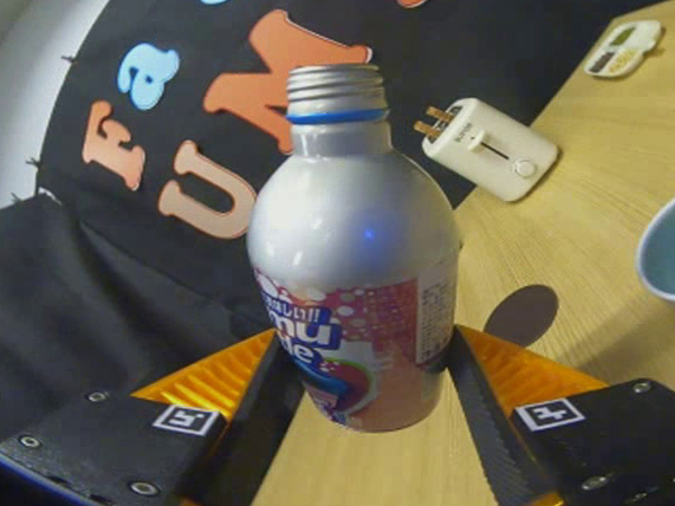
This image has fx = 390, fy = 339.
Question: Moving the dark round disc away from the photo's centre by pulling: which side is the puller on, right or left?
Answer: Right

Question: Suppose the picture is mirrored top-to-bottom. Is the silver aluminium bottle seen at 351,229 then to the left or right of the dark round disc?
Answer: Left

